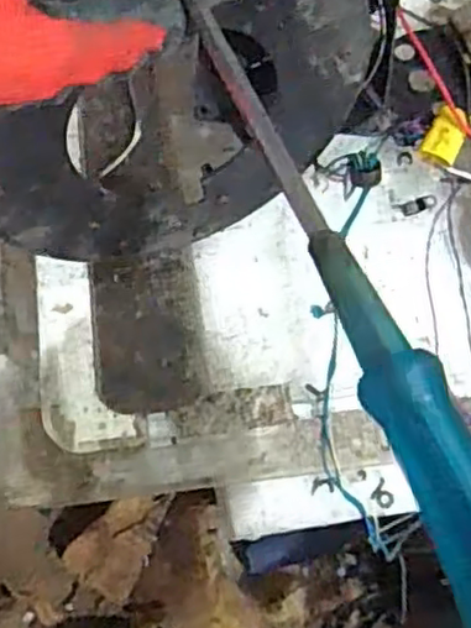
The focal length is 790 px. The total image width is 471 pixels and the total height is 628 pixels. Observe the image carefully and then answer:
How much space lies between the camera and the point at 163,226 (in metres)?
0.366

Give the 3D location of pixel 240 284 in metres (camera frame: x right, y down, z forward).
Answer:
(0.002, -0.015, 0.387)

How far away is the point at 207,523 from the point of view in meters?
0.636

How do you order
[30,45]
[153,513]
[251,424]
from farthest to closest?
[153,513], [251,424], [30,45]

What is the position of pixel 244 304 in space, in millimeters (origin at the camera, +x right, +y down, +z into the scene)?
(4, -5, 386)

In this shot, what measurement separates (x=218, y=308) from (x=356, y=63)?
13.3cm

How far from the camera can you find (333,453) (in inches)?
14.73

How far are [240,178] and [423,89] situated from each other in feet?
0.404

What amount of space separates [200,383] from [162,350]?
0.024m

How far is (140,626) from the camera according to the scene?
0.616 meters

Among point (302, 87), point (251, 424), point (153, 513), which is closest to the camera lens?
point (302, 87)

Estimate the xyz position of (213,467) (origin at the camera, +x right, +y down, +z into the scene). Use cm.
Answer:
(-1.0, 7.0, 38.0)

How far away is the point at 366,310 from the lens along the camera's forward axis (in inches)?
7.88

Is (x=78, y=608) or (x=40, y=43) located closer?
(x=40, y=43)

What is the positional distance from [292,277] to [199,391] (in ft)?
0.231

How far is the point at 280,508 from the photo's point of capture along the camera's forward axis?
38.9 centimetres

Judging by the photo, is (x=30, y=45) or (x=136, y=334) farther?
(x=136, y=334)

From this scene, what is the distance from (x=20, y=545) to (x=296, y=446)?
0.344 metres

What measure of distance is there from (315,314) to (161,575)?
1.062 feet

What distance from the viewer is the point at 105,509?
60.5 centimetres

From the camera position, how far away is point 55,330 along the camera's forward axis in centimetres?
38.0

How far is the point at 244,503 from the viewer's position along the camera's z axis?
38.8 centimetres

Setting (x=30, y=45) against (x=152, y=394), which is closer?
(x=30, y=45)
